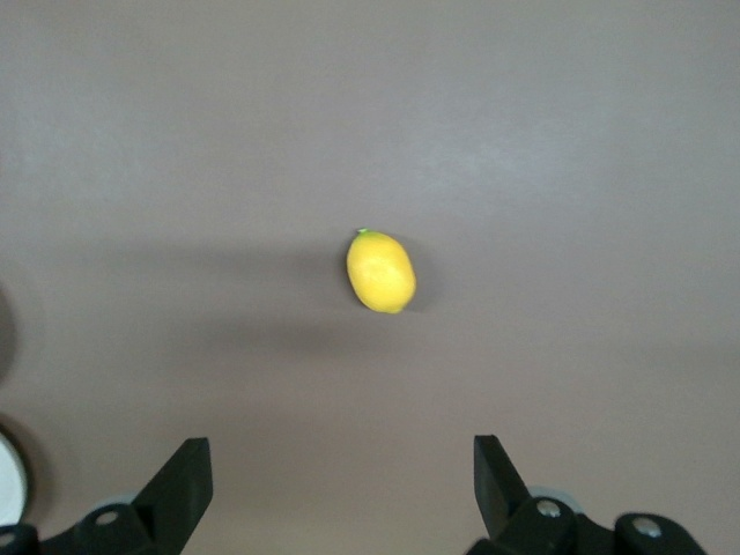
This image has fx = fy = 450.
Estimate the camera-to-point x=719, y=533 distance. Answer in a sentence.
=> Point x=719, y=533 is at a depth of 21 in.
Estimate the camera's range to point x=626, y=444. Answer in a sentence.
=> The camera is separated from point x=626, y=444 by 20 in.
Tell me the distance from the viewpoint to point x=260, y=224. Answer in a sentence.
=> Point x=260, y=224 is at a depth of 20 in.
